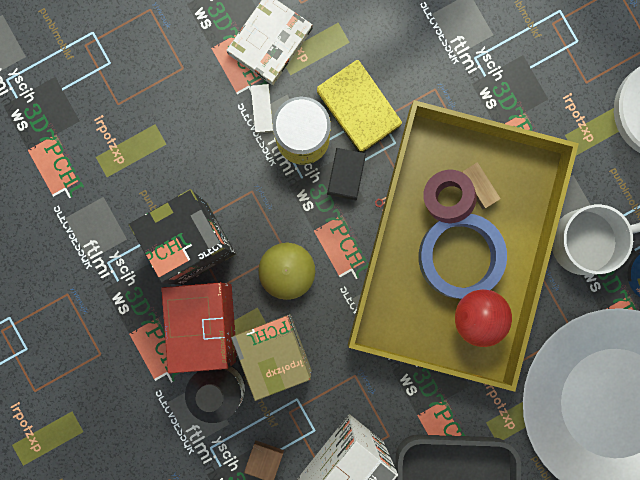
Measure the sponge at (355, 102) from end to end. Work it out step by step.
True size ≈ 9.6 cm
Opposite edges: (336, 74), (381, 139)
Size in the image = √((381 - 336)² + (139 - 74)²) = 79 px
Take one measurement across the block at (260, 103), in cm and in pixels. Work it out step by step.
True size ≈ 5.9 cm
Opposite edges: (259, 85), (264, 132)
Size in the image = √((264 - 259)² + (132 - 85)²) = 47 px
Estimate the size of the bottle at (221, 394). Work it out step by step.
True size ≈ 6.9 cm
Opposite edges: (185, 400), (244, 391)
Size in the image = √((244 - 185)² + (400 - 391)²) = 60 px
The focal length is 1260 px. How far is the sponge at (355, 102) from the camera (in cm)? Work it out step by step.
Distance from the camera = focal length × true size / size in the image = 1260 × 9.6 / 79 = 153.1 cm
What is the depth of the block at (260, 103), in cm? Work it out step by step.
Distance from the camera = focal length × true size / size in the image = 1260 × 5.9 / 47 = 158.2 cm
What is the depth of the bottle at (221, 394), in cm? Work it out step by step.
Distance from the camera = focal length × true size / size in the image = 1260 × 6.9 / 60 = 144.9 cm
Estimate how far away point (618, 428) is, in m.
1.537
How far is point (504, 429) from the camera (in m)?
1.541
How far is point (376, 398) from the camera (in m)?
1.543
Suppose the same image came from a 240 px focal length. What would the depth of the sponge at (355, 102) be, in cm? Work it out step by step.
Distance from the camera = focal length × true size / size in the image = 240 × 9.6 / 79 = 29.2 cm
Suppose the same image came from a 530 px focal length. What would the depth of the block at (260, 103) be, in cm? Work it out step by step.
Distance from the camera = focal length × true size / size in the image = 530 × 5.9 / 47 = 66.5 cm
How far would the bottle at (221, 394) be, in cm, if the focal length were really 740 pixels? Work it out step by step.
Distance from the camera = focal length × true size / size in the image = 740 × 6.9 / 60 = 85.1 cm
